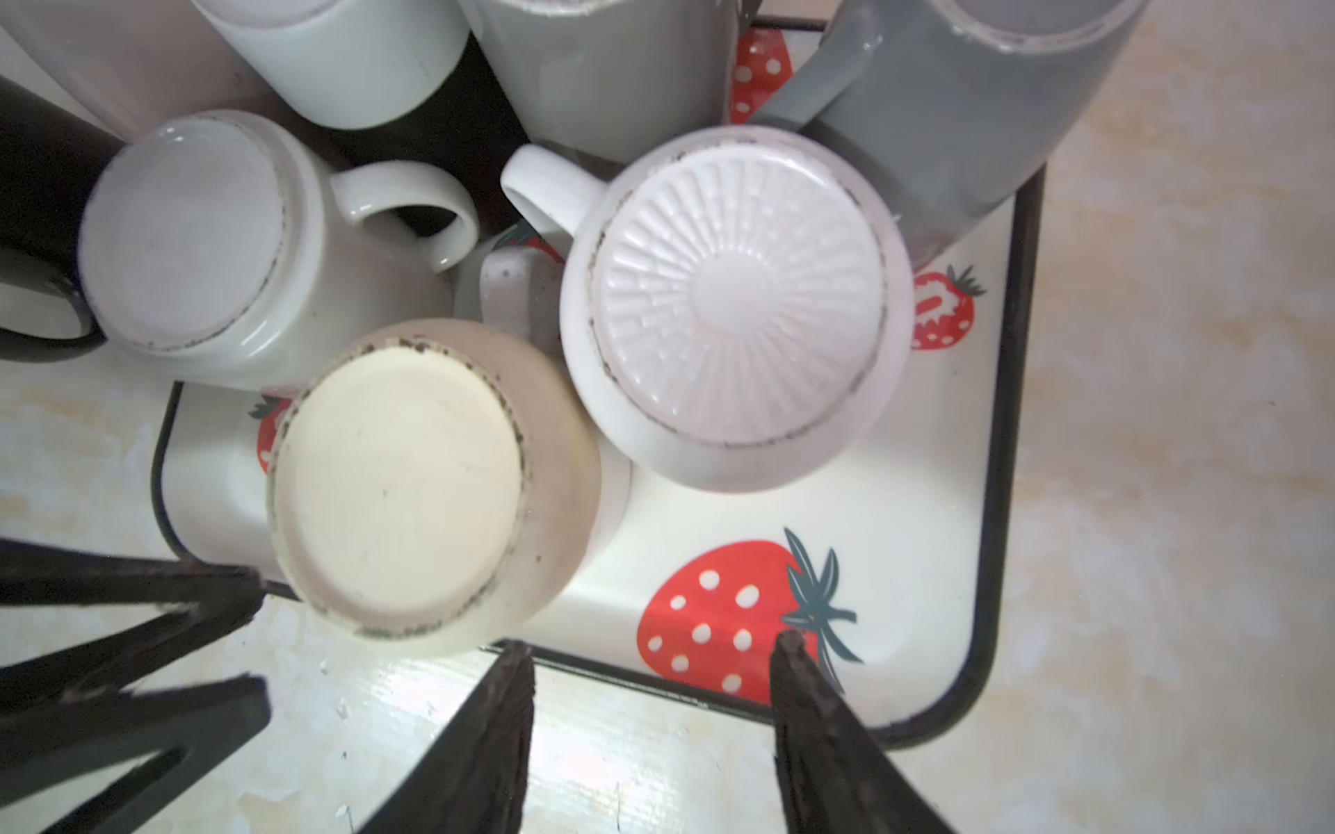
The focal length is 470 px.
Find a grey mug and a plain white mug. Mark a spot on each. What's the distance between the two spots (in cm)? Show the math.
Grey mug: pixel (960, 108), depth: about 11.4 cm
Plain white mug: pixel (195, 231), depth: about 14.1 cm
Difference in the image plane: about 21.3 cm
Depth difference = 14.1 - 11.4 = 2.7 cm
Straight-line distance = sqrt(difference in the image plane^2 + depth difference^2) = sqrt(21.3^2 + 2.7^2) = 21.5 cm
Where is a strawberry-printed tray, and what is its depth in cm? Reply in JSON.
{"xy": [940, 564], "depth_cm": 18.6}
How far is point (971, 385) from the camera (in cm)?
19.0
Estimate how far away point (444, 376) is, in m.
0.115
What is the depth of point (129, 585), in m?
0.127
